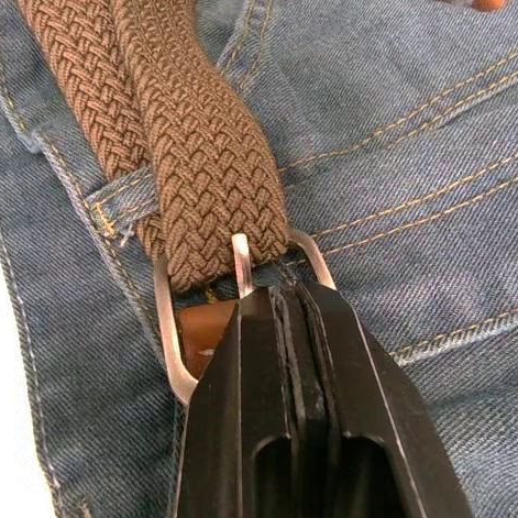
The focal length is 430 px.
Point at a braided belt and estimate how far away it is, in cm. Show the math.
Location: (146, 96)
Opposite edges: (96, 155), (229, 87)
Size in pixels = sqrt((229 - 96)^2 + (155 - 87)^2) = 149 px
Actual size: about 4.2 cm
Distance = focal length * actual size / size in pixels = 430 * 4.2 / 149 = 12.1 cm
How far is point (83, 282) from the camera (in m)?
0.130
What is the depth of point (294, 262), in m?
0.116
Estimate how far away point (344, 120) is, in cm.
14.7
